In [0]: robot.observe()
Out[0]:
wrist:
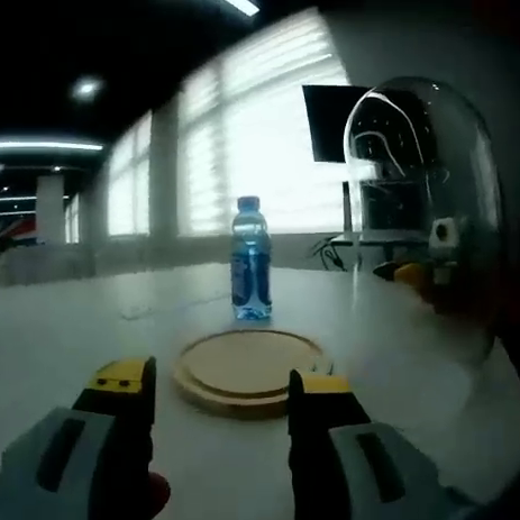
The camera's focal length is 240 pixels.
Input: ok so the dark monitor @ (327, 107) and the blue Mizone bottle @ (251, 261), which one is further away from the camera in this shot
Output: dark monitor
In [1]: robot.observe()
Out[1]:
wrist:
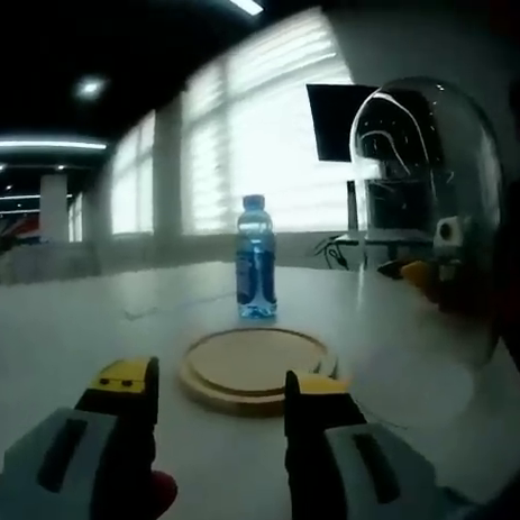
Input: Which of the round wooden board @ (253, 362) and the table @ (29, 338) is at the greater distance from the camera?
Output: table
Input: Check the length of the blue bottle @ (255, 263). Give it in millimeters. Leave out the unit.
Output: 216
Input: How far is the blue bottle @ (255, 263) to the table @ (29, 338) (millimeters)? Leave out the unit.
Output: 431
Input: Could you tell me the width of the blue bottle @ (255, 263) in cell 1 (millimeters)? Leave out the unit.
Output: 66
